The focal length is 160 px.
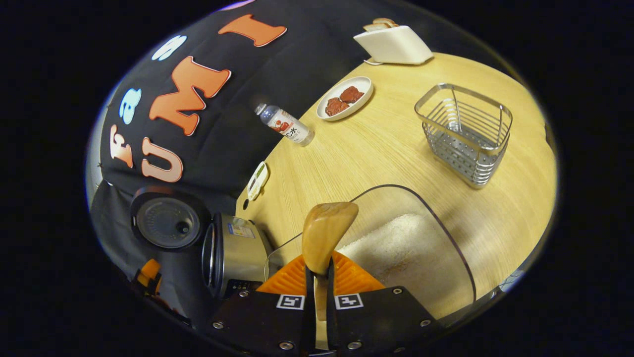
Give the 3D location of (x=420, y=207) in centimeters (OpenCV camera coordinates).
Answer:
(13.4, 3.8, 17.4)

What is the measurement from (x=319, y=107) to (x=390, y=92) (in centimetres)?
23.8

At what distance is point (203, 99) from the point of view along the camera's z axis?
43.4cm

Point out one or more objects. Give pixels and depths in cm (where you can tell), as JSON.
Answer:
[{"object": "rice cooker", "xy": [233, 258], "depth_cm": 23.9}, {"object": "wooden table", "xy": [396, 144], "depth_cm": 24.4}, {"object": "bottle", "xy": [286, 125], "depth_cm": 39.0}, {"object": "small divided dish", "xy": [257, 179], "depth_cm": 62.9}, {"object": "wire chopstick holder", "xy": [465, 130]}, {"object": "wooden spoon", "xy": [328, 232]}]

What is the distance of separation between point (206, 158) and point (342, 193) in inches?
27.89

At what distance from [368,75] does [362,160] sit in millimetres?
405

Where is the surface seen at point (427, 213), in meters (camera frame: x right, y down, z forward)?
(0.139, 0.046, 0.164)

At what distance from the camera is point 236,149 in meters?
0.666

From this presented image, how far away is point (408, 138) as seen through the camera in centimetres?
22.8

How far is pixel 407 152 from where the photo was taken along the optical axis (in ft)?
0.723

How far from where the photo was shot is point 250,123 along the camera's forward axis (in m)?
0.595

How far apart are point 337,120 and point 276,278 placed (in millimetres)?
429

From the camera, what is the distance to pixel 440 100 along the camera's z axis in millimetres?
194

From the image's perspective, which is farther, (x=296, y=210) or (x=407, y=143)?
(x=296, y=210)

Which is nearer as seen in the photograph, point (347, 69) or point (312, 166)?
point (312, 166)

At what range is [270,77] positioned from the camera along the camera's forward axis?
471 millimetres

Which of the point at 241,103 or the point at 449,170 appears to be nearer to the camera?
the point at 449,170

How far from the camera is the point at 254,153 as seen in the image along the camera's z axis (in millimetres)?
717
